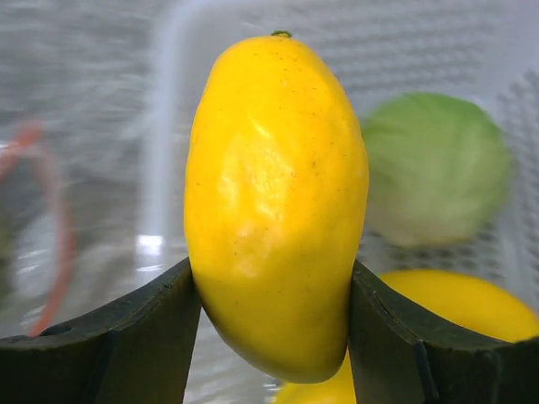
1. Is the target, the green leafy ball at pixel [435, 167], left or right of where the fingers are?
right
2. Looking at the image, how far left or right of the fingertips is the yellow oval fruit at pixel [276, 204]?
3 mm right
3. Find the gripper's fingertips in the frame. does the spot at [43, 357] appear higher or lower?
lower
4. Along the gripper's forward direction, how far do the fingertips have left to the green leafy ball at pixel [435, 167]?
~76 mm
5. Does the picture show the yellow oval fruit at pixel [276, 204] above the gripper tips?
yes
